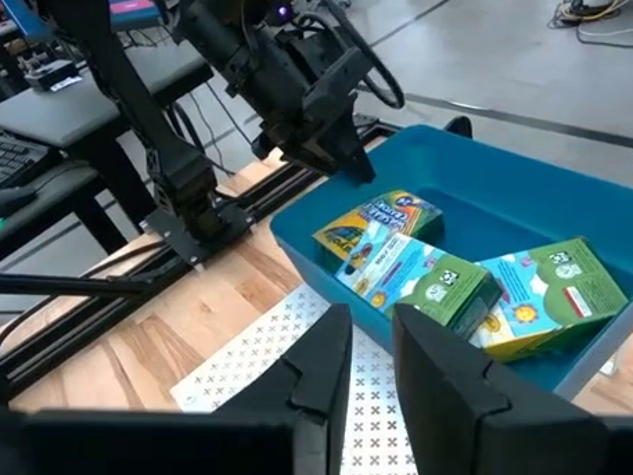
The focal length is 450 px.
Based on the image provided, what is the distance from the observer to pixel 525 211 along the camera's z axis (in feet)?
1.267

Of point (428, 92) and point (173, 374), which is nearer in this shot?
point (173, 374)

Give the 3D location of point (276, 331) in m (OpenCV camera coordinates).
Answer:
(-0.034, 0.081, 0.388)

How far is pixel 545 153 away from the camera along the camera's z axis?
2.157 metres

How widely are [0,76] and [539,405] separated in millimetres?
4047

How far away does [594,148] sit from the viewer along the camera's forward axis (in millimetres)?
2078

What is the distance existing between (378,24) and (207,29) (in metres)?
4.340

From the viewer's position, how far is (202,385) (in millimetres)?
368

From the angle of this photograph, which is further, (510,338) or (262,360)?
(262,360)

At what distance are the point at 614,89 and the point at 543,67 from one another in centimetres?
51.0

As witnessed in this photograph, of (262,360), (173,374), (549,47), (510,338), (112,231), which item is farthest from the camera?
(549,47)

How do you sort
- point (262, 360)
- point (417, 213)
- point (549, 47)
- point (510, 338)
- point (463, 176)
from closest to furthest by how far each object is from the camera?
1. point (510, 338)
2. point (262, 360)
3. point (417, 213)
4. point (463, 176)
5. point (549, 47)

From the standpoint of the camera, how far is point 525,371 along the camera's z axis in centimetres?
29.2

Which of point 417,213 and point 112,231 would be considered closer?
point 417,213

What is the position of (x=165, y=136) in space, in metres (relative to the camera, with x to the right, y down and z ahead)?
(-0.206, -0.138, 0.625)

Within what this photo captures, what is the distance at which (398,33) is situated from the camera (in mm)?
3899

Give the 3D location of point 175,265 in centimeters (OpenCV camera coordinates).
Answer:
(-21.9, 4.3, 70.5)

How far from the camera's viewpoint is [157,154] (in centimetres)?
62.3

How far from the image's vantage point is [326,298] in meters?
0.388

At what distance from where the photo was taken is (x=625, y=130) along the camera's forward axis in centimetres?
211.1

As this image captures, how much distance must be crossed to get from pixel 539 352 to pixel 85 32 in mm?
585

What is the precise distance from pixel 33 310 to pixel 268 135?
1.882ft
